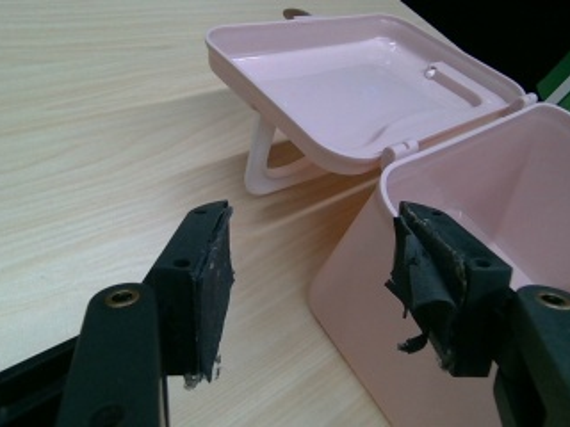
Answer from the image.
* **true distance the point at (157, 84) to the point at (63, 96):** 3.3 inches
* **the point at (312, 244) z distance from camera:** 12.3 inches
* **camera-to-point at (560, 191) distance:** 12.1 inches
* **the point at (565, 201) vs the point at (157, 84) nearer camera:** The point at (565, 201)
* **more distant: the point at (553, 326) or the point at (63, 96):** The point at (63, 96)
